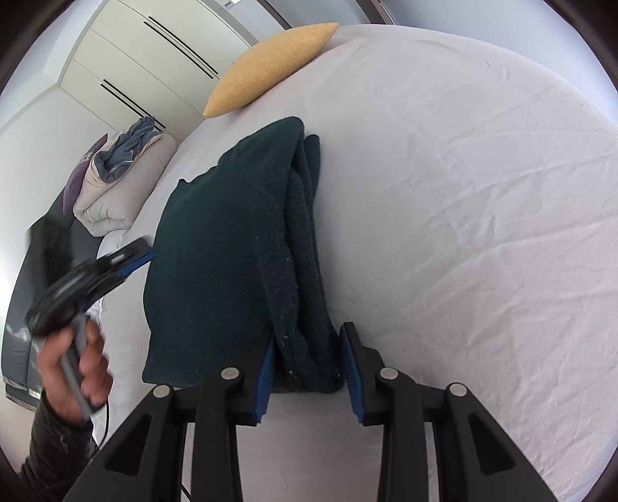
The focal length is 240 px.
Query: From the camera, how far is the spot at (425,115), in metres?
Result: 0.151 m
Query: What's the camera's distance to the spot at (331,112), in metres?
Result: 0.243 m
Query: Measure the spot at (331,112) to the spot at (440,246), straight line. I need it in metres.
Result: 0.223 m
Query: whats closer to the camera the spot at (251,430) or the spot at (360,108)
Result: the spot at (251,430)
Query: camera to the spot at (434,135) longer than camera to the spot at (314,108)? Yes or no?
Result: no
